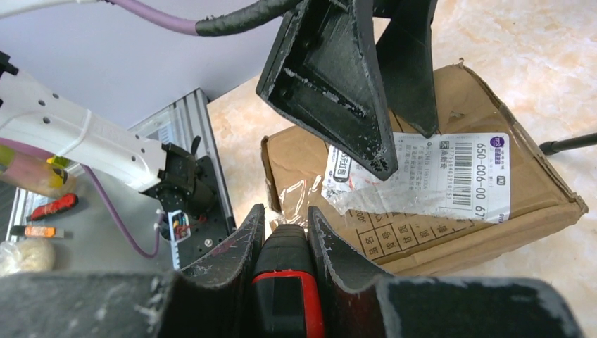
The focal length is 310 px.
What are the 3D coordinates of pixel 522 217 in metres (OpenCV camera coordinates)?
(0.137, 0.029, 0.185)

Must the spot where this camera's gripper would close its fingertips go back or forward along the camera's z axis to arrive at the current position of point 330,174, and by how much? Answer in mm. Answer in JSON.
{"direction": "forward", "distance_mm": 90}

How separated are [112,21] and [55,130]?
33.3 centimetres

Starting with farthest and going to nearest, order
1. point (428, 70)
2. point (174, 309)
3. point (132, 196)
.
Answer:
point (132, 196), point (428, 70), point (174, 309)

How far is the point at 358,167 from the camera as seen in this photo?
235 mm

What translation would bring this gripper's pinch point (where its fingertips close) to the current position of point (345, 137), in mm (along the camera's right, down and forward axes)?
(29, -38, 14)

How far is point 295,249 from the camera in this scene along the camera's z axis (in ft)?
0.32

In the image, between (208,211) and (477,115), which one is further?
(208,211)

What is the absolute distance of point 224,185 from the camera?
581 mm

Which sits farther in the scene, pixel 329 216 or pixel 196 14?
pixel 196 14

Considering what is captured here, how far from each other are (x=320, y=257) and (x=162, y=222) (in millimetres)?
574

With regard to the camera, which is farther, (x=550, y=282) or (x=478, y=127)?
(x=550, y=282)

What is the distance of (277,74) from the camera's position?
15.4cm

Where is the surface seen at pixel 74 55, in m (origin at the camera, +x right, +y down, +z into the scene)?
(-0.433, -0.224, 0.582)

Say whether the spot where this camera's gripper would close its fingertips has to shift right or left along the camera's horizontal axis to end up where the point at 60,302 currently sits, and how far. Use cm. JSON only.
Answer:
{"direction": "left", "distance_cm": 2.1}

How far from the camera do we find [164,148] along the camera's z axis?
1.488ft

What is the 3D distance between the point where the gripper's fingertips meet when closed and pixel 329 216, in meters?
0.08

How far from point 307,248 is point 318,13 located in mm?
106

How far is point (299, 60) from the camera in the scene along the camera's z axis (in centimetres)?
15.6

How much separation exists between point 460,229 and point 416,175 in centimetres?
4.7

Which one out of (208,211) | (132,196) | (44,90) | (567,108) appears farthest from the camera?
(132,196)

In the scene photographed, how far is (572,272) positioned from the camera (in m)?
0.35

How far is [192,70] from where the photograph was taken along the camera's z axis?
2.296 ft

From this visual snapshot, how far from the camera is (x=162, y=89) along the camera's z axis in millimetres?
710

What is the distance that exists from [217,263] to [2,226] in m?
1.00

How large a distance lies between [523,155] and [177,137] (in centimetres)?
65.1

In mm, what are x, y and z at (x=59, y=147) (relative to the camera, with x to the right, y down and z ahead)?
(-276, -27, 347)
